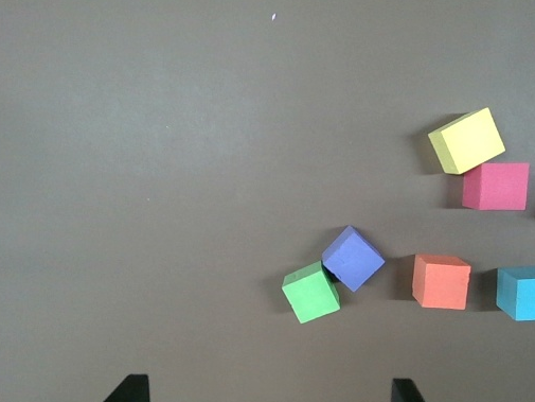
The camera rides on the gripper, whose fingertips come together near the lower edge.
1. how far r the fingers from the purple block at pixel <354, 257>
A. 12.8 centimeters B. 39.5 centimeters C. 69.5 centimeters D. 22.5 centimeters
B.
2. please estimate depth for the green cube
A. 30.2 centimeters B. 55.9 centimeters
B.
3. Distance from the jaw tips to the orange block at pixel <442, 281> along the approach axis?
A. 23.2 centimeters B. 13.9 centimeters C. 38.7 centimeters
C.
